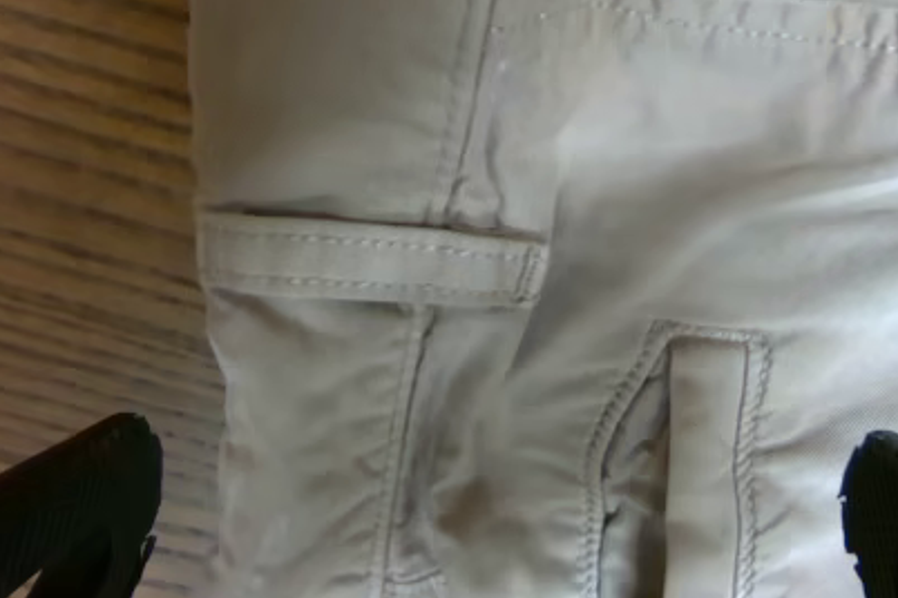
- Relative move from jaws to the cloth at pixel (707,85)?
a) right: 1.5 in; up: 1.2 in; forward: 2.5 in
b) right: 1.5 in; down: 1.2 in; forward: 2.5 in
c) left: 1.5 in; up: 1.2 in; forward: 2.5 in
d) left: 1.5 in; down: 1.2 in; forward: 2.5 in
- a
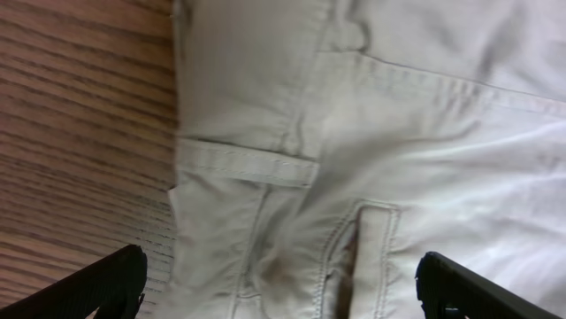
- Relative move from jaws to the cloth at pixel (372,140)?
a) left: 1.8 in; up: 0.7 in; forward: 2.6 in
b) right: 1.8 in; up: 0.7 in; forward: 2.6 in
- b
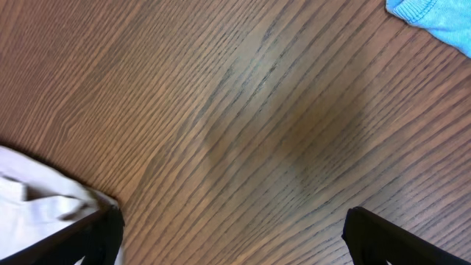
- Relative move from jaws to the cloth at pixel (440,15)?
a) left: 5.3 in; up: 3.0 in; forward: 4.0 in
b) right: 5.3 in; down: 3.0 in; forward: 4.0 in
c) left: 5.3 in; down: 3.0 in; forward: 4.0 in
d) right: 5.3 in; up: 3.0 in; forward: 4.0 in
- d
